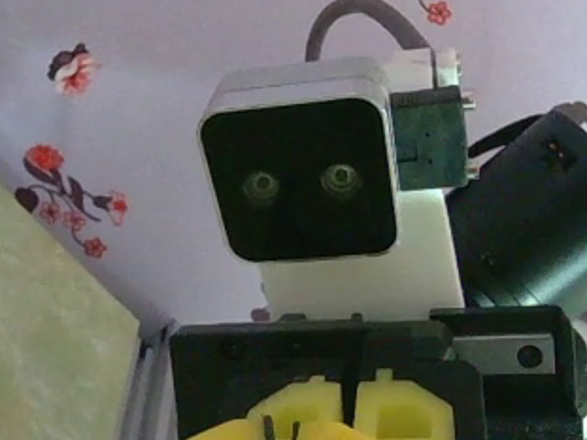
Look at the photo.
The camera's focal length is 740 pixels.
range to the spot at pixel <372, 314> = 7.8 inches
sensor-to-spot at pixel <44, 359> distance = 19.7 inches
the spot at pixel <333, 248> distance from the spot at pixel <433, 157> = 1.2 inches
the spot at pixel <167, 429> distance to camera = 22.9 inches
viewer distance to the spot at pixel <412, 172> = 6.9 inches
